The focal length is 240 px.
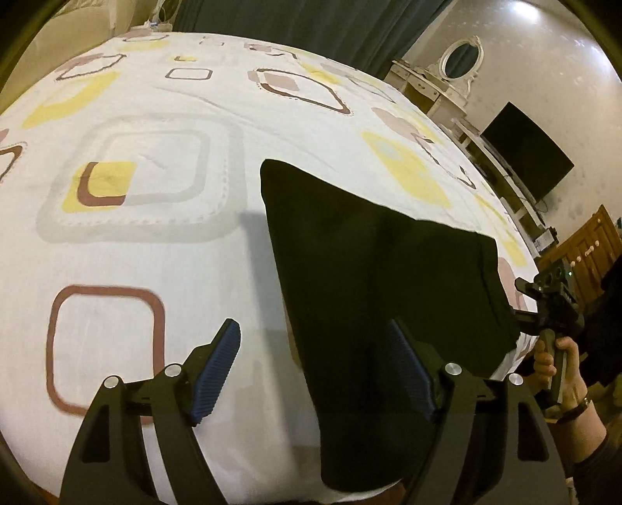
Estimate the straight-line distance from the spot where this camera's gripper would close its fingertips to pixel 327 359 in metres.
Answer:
0.035

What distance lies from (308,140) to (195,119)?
0.173 m

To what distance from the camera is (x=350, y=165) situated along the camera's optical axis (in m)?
0.337

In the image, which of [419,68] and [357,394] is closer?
[357,394]

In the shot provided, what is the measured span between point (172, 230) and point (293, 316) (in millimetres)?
122

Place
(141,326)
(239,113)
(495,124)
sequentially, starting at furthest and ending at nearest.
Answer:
(495,124), (239,113), (141,326)

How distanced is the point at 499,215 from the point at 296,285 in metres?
0.817

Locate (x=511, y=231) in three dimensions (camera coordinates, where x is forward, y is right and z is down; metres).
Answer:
(0.618, 0.690, -0.099)

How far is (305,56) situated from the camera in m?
0.879

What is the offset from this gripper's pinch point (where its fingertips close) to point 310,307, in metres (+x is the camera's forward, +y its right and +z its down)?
(0.028, -0.002, -0.003)

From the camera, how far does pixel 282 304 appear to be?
17.8 centimetres

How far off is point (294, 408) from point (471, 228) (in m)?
0.476

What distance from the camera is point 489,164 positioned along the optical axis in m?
1.492

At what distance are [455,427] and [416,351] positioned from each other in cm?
4.0

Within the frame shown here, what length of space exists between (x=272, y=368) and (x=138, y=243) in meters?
0.142

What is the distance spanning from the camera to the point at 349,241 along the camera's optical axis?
0.189m

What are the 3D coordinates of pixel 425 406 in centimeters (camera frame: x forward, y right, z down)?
(6.1, 3.7, 4.8)

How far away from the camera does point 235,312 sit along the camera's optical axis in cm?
16.0

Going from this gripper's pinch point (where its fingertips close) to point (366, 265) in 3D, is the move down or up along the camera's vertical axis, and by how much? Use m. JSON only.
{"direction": "up", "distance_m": 0.030}

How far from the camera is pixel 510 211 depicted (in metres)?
1.219

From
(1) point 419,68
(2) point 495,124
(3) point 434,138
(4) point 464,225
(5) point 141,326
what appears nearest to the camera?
(5) point 141,326

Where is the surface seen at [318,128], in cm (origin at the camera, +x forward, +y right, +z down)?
(37.2, 0.7, -22.9)

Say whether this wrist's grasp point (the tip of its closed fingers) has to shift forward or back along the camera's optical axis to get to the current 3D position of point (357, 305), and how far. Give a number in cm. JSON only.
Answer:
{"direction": "forward", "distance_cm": 3.9}

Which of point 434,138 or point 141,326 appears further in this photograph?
point 434,138

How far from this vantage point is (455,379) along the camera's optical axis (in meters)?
0.062

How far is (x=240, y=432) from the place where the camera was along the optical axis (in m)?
0.117

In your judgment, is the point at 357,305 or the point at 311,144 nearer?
the point at 357,305
